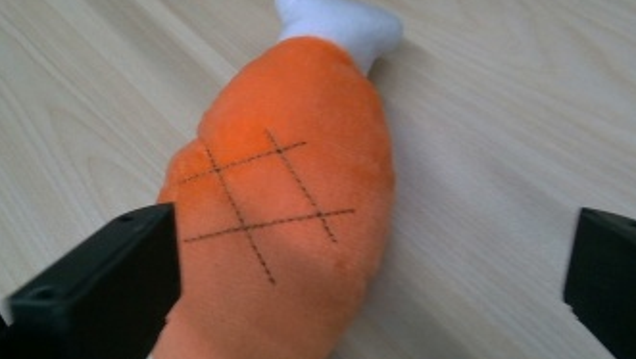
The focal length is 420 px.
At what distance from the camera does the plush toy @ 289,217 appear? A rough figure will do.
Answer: About 5 in from the camera.
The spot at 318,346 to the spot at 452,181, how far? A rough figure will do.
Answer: Roughly 3 in in a straight line.
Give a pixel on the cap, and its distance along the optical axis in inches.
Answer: No cap in view, so I can't say.
